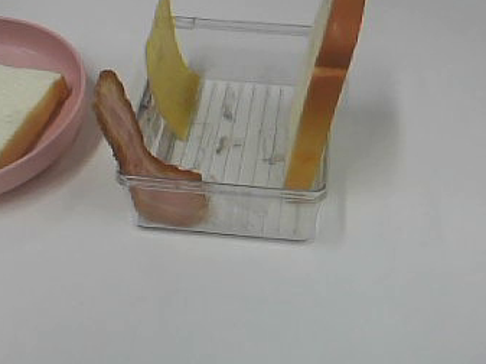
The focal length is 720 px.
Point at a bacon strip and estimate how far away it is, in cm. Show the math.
Location: (173, 205)
Edge pixels: (93, 103), (194, 223)
Size in the image = √((194 − 93)² + (223 − 103)²) = 157 px
Actual size ≈ 9.7 cm
Distance = focal length × actual size ÷ size in the image = 720 × 9.7 ÷ 157 = 44.5 cm
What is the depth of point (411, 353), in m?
0.422
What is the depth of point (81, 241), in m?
0.475
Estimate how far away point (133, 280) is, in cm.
45.5
